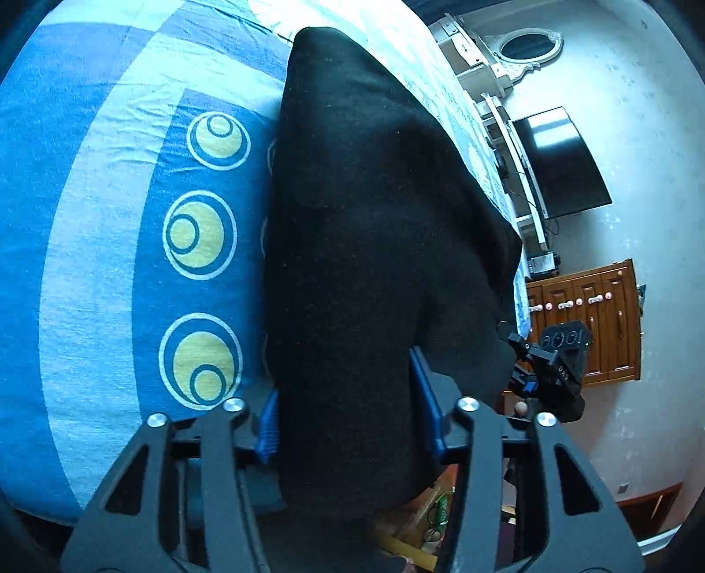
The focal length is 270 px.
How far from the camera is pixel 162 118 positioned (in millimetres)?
83

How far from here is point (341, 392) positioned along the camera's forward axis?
0.093m

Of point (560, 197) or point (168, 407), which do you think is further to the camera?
point (560, 197)

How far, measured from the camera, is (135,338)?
7.1 centimetres

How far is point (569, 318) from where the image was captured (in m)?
1.135

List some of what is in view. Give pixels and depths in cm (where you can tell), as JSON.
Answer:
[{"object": "bed", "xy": [88, 265]}, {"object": "dark screen", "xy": [559, 163], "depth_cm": 130.7}, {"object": "yellow circle motifs", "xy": [200, 236], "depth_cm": 9.6}, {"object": "wooden cabinet", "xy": [586, 322]}]

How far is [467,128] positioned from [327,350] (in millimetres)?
707

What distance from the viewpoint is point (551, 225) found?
1531 mm

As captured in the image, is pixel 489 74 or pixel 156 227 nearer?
pixel 156 227

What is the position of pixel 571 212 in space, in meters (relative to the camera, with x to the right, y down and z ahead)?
(1.393, -0.468, 1.270)

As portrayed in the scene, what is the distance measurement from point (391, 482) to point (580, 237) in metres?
2.069

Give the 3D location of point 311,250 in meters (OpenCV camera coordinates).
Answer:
(-0.015, -0.013, 0.100)

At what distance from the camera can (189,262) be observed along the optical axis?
0.091 meters

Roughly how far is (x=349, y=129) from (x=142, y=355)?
0.129 metres

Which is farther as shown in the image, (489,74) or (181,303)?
(489,74)

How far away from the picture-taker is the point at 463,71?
162.2 centimetres

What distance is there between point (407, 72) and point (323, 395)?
491 millimetres

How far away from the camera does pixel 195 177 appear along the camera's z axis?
0.316ft
